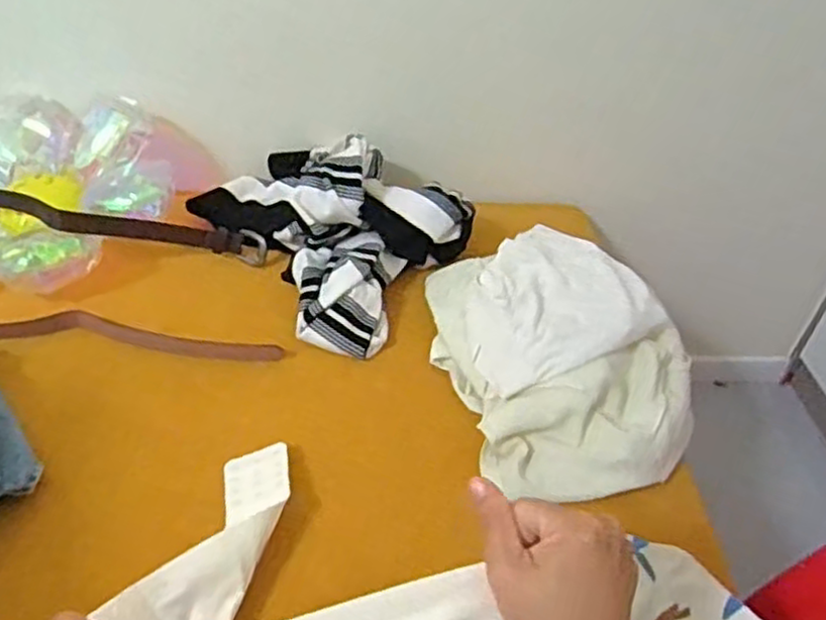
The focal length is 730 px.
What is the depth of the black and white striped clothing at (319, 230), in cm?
82.6
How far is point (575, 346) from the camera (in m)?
0.678
